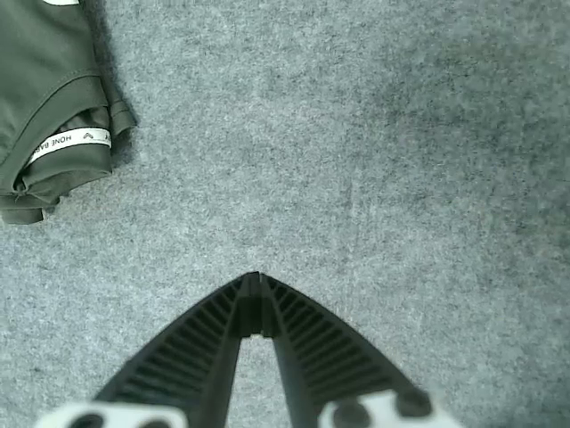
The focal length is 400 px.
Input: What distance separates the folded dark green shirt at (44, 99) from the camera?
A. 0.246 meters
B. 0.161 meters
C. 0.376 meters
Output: A
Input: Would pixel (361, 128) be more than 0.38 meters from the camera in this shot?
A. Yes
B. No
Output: B
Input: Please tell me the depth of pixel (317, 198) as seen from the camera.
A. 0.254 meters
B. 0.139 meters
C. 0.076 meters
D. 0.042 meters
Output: A
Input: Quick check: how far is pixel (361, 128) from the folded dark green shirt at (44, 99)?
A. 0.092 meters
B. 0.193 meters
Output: B
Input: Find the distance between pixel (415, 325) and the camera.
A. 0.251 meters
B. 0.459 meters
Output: A
